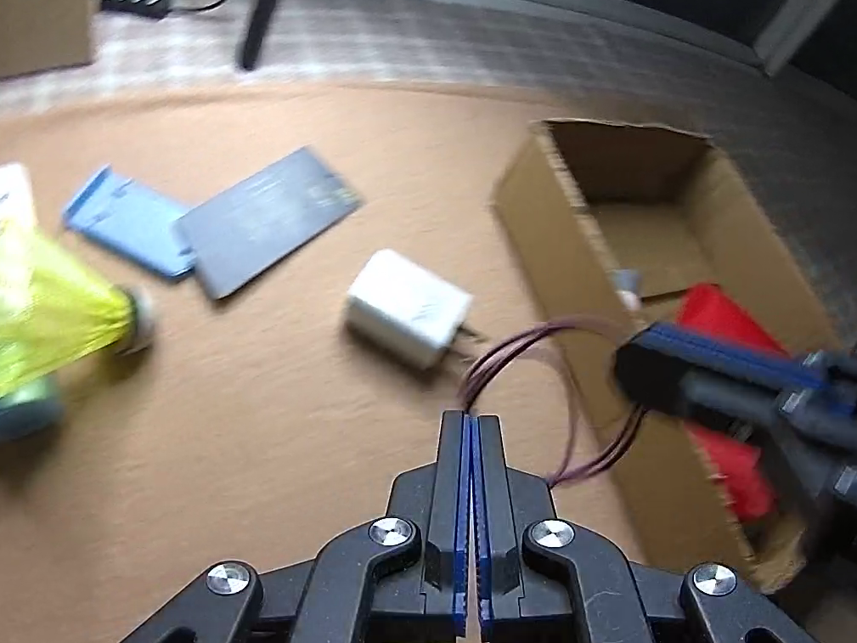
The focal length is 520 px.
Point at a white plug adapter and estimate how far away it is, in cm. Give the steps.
Pixel: (408, 306)
Edge pixels: (354, 280), (456, 339)
Size in the image = √((456 − 354)² + (339 − 280)²) = 118 px
Actual size ≈ 5.0 cm
Depth = focal length × actual size / size in the image = 520 × 5.0 / 118 = 22.0 cm
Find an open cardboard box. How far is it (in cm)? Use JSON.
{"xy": [552, 187], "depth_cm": 24.5}
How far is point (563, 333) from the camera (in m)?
0.257
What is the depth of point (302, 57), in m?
0.324
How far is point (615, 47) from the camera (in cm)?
52.2
